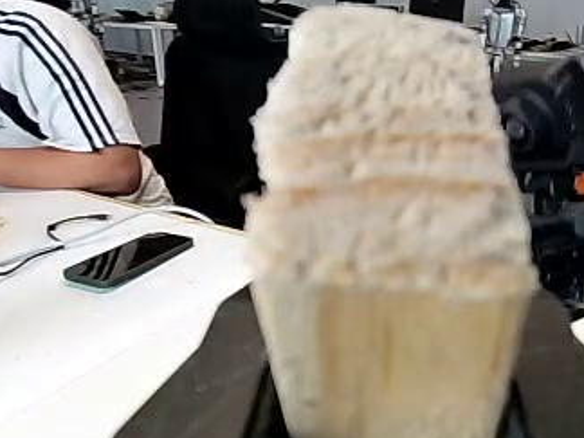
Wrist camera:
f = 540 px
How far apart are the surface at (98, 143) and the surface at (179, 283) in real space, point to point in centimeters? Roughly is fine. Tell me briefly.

Looks like 48 centimetres.

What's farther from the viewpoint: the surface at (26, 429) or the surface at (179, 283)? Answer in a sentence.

That would be the surface at (179, 283).

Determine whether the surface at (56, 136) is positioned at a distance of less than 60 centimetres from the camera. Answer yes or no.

no

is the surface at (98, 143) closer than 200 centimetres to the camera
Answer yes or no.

yes

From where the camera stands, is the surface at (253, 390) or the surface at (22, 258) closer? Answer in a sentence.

The surface at (253, 390) is nearer.

